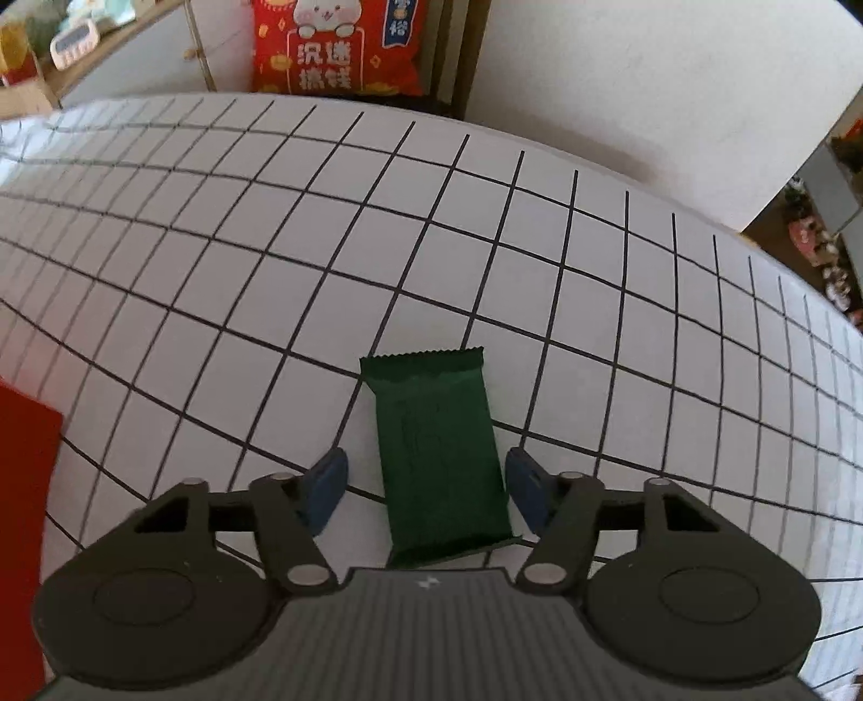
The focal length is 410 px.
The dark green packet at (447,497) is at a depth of 15.2 cm.
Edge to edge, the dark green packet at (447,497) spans 4.6 cm.
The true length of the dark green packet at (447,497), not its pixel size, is 8.6 cm.
